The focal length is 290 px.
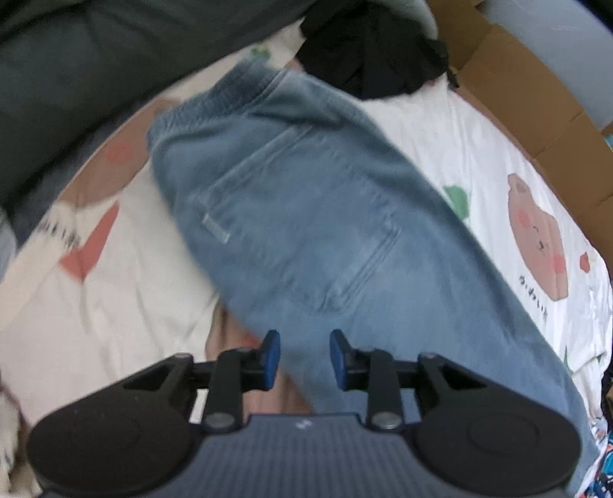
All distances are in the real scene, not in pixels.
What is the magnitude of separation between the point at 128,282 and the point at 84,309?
0.053m

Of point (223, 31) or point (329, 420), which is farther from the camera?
point (223, 31)

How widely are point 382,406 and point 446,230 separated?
0.300 meters

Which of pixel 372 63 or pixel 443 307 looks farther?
pixel 372 63

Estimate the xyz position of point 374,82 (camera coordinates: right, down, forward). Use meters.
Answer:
(0.108, -0.289, 0.364)

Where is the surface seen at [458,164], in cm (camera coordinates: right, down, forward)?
(24.9, -16.8, 39.1)

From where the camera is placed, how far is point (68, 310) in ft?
0.646

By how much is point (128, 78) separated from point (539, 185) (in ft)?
2.589

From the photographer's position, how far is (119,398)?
0.204 ft

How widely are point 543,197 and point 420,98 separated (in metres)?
0.351

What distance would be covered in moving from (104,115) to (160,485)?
16.50 inches

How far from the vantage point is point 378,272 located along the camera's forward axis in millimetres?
272

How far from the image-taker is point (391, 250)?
283 mm

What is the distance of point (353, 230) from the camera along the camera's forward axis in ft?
0.903

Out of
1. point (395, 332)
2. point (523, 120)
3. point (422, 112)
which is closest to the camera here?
point (395, 332)

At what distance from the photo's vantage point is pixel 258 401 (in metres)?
0.222

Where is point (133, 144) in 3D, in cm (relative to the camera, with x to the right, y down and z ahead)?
(-21.2, -15.3, 28.2)

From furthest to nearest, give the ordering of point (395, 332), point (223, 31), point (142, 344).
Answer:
point (223, 31), point (395, 332), point (142, 344)

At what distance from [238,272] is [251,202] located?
0.219ft

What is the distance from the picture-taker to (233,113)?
0.260m

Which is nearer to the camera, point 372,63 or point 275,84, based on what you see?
point 275,84

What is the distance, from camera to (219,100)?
0.830 feet

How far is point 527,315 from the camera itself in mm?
312
